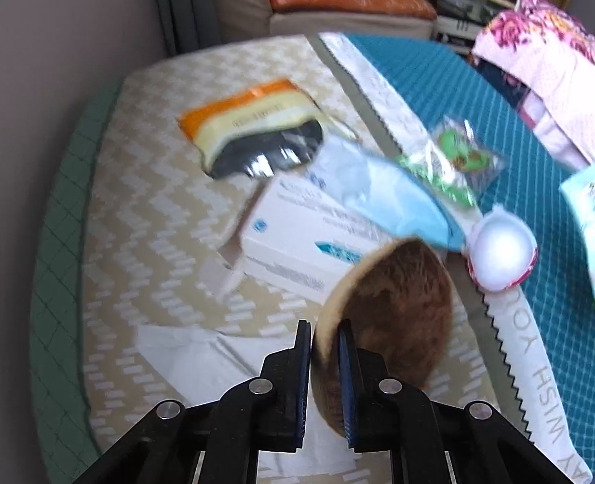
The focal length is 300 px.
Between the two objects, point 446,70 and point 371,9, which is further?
point 371,9

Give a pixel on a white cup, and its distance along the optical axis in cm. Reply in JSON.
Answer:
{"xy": [503, 251], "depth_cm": 17.3}

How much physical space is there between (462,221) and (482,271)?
0.052m

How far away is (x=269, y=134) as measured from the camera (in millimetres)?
229

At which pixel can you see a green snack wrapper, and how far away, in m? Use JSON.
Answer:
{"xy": [460, 159], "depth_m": 0.212}

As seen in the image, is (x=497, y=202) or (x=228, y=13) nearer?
(x=497, y=202)

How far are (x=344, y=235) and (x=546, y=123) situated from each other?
0.646 m

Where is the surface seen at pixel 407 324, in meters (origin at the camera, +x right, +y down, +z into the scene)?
(0.055, 0.041, 0.139)

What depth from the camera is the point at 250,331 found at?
0.178 m

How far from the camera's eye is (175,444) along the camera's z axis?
0.179ft

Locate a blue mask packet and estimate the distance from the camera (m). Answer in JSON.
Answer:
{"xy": [388, 194], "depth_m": 0.181}

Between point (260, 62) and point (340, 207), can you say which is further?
point (260, 62)

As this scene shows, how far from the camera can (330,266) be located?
0.177m

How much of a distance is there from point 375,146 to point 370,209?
3.85 inches

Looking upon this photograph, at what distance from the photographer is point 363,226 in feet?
0.627

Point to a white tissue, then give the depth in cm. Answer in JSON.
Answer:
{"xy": [199, 353], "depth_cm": 16.9}

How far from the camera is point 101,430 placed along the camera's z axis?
0.464ft

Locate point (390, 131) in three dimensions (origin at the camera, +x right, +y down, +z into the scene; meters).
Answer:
(0.088, -0.108, 0.264)

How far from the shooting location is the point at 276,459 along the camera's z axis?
0.139m

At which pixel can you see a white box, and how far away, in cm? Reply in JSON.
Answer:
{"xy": [295, 242], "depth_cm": 18.5}

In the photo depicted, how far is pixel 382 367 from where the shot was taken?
83mm

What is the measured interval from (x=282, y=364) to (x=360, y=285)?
0.163ft
